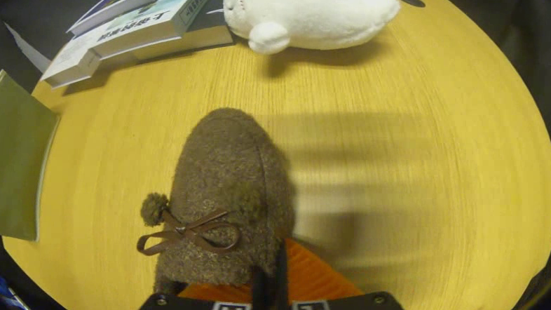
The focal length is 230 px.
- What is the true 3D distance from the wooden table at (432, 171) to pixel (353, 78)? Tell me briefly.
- Straight line: 13.8cm.
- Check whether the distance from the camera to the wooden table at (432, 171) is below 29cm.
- Yes
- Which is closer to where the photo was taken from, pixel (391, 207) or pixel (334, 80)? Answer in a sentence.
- Pixel (391, 207) is in front.
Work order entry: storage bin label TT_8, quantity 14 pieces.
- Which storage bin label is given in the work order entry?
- TT_8
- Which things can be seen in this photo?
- A brown fuzzy slipper-like item with a bow and pom-poms, a white plush toy, some books, a green flat item and part of a gripper are in view on or over a wooden table.
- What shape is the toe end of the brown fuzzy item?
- The toe end is rounded.
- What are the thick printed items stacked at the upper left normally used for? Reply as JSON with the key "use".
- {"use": "reading"}
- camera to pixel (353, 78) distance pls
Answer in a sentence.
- I'd estimate 22.1cm.
